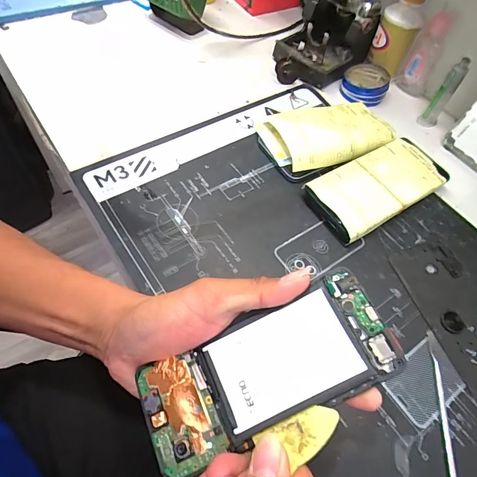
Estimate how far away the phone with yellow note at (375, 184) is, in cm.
39.0
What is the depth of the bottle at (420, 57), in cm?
49.0
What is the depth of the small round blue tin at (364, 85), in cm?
50.1
